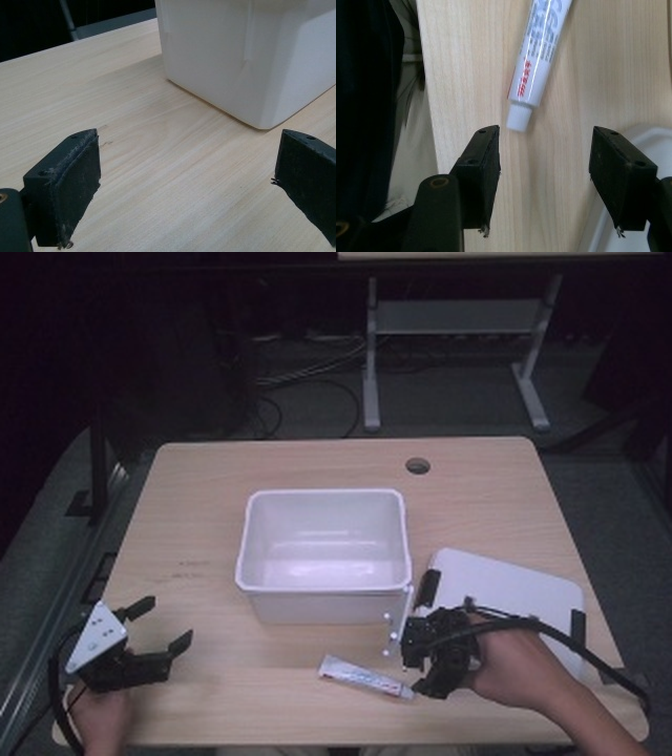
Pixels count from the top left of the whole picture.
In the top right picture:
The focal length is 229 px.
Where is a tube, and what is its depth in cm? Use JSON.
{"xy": [538, 58], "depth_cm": 14.1}
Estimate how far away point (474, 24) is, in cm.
15.6
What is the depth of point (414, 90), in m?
0.25
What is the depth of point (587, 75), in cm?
16.1
